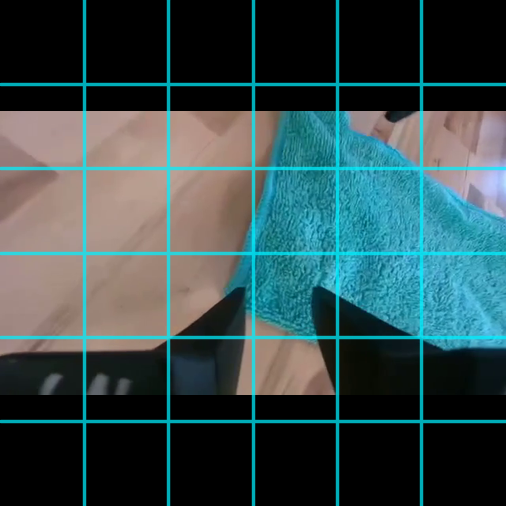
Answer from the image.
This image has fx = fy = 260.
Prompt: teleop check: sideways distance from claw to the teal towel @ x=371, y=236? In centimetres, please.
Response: right: 6.2

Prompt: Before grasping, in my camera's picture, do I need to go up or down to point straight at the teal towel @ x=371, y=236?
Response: up

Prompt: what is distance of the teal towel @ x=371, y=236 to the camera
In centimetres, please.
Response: 15.9

